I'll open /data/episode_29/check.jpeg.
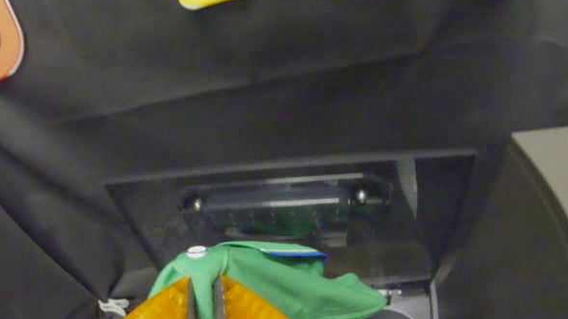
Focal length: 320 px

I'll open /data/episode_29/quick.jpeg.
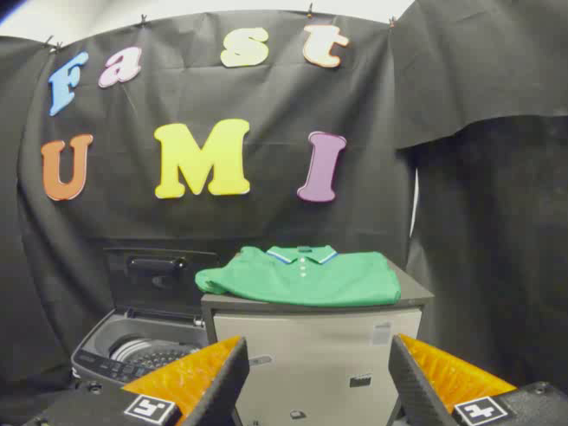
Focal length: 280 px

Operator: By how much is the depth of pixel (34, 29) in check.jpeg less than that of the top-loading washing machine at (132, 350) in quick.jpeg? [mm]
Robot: 158 mm.
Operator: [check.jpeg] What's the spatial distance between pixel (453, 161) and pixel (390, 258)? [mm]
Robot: ~137 mm.
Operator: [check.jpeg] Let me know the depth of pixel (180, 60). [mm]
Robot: ~511 mm.
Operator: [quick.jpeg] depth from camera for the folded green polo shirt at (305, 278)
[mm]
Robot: ~503 mm.
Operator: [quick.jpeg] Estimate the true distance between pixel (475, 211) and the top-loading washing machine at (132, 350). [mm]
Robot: ~1054 mm.
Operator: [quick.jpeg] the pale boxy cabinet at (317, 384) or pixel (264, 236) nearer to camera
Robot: The pale boxy cabinet at (317, 384).
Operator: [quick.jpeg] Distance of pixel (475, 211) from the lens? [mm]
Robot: ~684 mm.
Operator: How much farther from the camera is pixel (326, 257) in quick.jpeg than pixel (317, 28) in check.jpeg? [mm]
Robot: 132 mm.
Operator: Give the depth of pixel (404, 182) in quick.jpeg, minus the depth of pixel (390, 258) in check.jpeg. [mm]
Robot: 691 mm.
